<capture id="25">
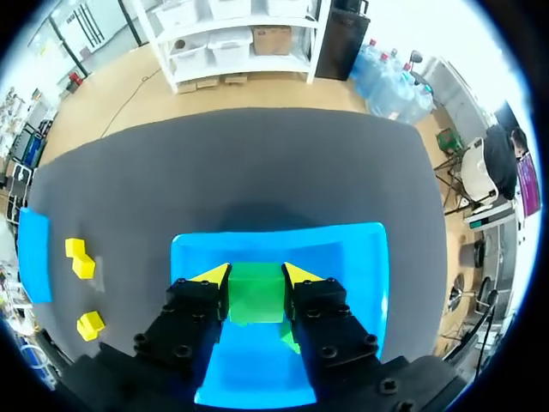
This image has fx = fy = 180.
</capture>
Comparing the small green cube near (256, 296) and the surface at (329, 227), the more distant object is the surface at (329, 227).
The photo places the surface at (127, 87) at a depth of 50.1 inches.
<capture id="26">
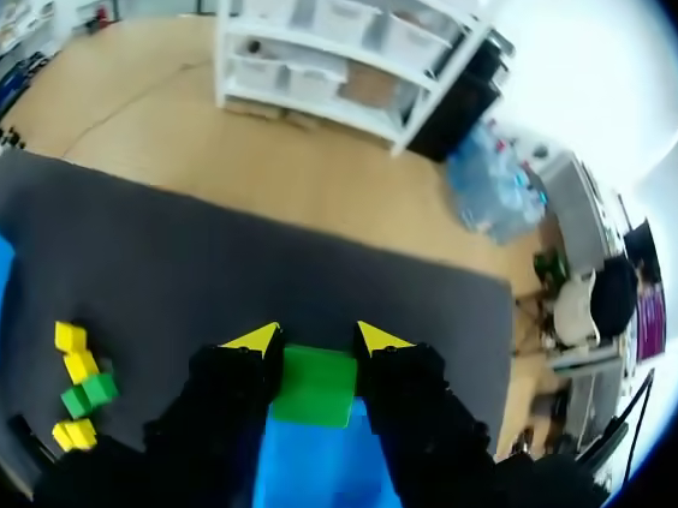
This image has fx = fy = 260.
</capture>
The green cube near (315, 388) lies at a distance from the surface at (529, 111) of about 81.5 inches.
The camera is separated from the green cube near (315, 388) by 4.2 inches.
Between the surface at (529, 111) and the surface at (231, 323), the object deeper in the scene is the surface at (529, 111).
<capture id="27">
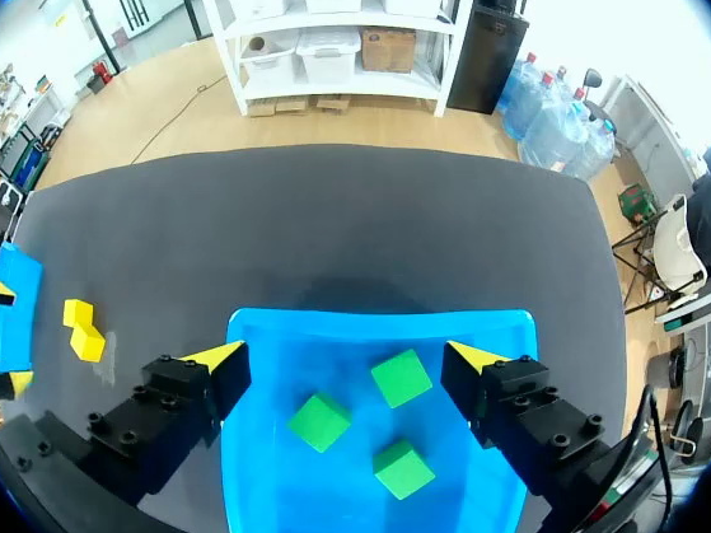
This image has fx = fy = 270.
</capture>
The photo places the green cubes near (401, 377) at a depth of 5.9 inches.
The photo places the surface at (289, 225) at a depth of 9.0 inches.
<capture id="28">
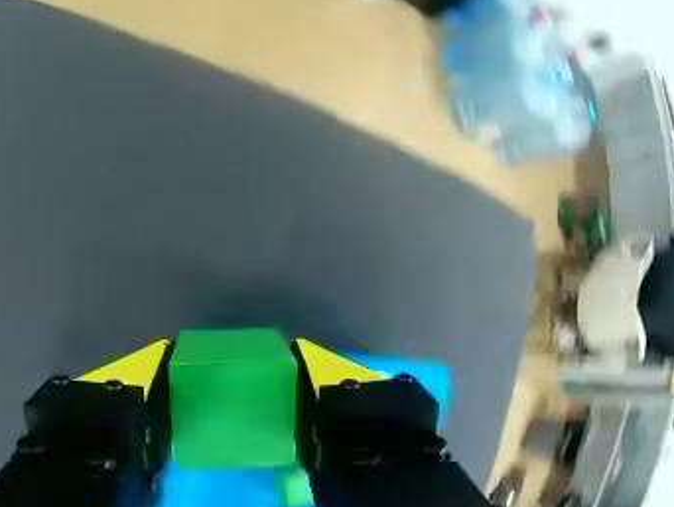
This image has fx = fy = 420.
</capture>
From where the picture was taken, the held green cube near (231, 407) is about 4.0 inches away.
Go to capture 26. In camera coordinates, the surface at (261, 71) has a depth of 38.3 inches.
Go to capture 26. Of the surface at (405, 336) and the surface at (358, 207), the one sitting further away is the surface at (358, 207).
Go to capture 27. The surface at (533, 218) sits 9.2 inches from the camera.
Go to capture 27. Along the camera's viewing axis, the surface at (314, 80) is 42.6 inches out.
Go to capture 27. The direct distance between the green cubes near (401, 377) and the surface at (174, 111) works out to 82.2 inches.
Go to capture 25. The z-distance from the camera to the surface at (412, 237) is 7.4 inches.
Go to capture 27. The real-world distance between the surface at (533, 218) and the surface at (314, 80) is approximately 49.9 inches.
